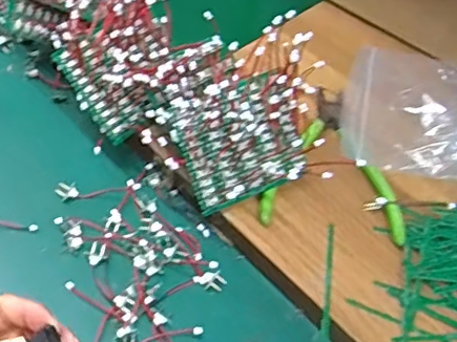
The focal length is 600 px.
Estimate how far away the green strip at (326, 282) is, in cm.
41.2
